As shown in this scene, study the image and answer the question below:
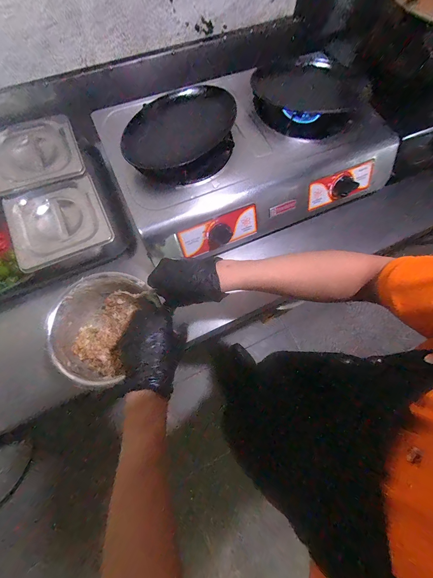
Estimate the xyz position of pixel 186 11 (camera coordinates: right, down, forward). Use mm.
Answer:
(-67, -618, 558)

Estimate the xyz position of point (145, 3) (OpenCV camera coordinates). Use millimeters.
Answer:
(-146, -589, 518)

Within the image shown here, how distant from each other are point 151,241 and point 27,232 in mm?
222

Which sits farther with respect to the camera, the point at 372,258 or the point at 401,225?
the point at 401,225

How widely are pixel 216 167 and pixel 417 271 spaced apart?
39.4 cm

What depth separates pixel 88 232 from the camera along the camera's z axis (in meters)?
0.478

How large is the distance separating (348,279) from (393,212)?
488 mm

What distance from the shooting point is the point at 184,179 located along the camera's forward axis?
0.493m

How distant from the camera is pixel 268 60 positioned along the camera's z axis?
716 millimetres

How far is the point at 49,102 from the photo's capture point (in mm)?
536

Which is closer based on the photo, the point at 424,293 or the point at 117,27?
the point at 424,293

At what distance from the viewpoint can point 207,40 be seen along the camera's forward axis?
60.2cm

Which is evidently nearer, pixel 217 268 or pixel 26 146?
pixel 217 268

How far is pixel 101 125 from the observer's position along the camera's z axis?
0.531 metres

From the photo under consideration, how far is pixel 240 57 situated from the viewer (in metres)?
0.654

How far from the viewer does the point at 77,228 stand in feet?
1.597

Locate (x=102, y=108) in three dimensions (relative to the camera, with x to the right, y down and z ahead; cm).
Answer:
(-25.5, -40.1, 55.7)

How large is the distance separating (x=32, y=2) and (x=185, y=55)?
30.0 cm

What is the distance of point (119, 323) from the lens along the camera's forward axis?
1.525ft

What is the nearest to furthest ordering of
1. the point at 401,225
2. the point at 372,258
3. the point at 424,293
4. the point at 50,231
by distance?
the point at 424,293 → the point at 372,258 → the point at 50,231 → the point at 401,225

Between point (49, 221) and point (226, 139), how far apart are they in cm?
39.2

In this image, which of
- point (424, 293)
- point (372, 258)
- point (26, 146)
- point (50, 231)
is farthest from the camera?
point (26, 146)

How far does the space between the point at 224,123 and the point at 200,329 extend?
440mm
